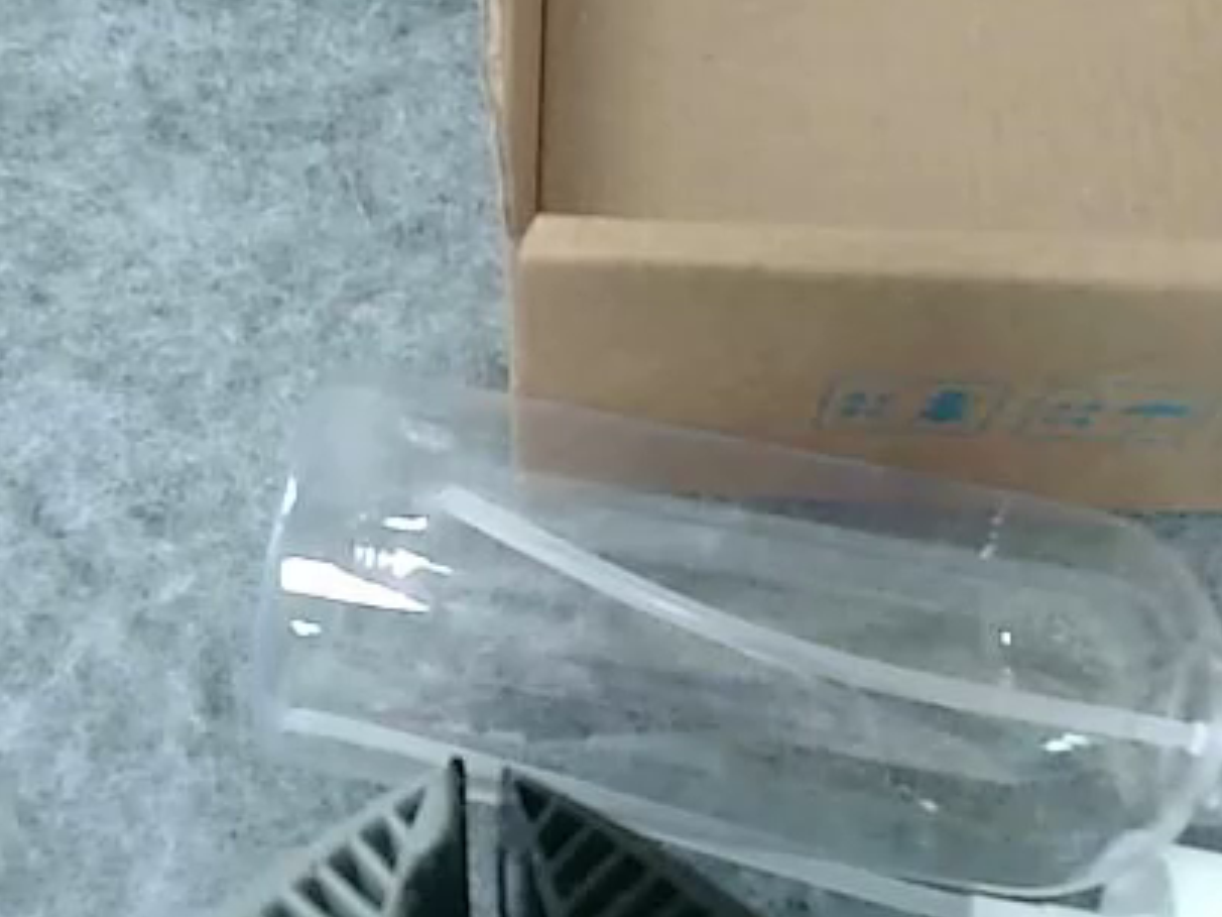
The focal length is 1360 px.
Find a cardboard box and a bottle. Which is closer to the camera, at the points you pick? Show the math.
Cardboard box: at (1150, 195), depth ≈ 18.8 cm
Bottle: at (781, 655), depth ≈ 15.1 cm
Compare the depths: 15.1 < 18.8
Closer to the camera: bottle
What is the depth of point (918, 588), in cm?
15.1
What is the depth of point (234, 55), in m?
0.193
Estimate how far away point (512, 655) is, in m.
0.157
